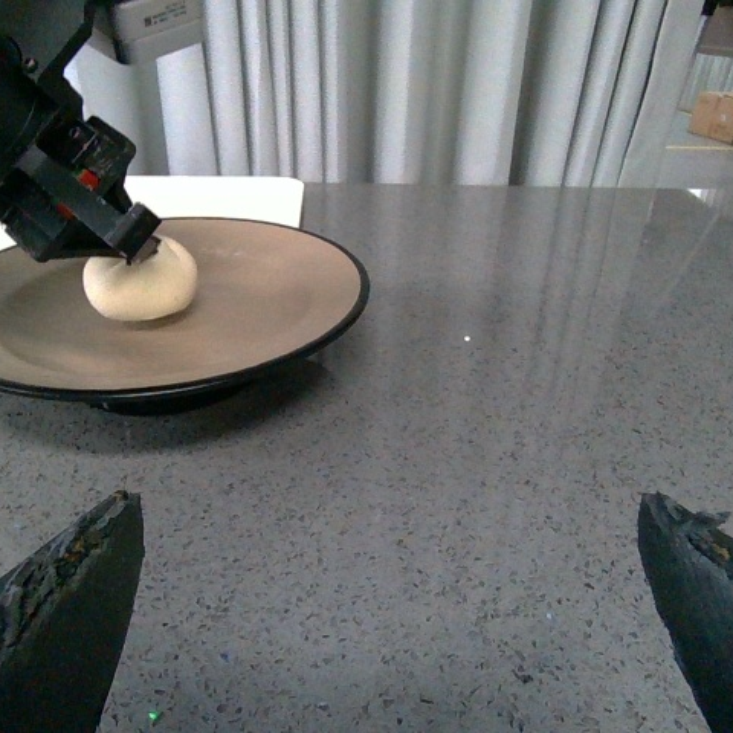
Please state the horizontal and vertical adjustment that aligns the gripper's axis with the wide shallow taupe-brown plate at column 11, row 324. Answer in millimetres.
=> Left 176 millimetres, down 67 millimetres
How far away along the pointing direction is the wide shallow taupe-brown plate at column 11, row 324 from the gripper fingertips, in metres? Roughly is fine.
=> Approximately 0.21 metres
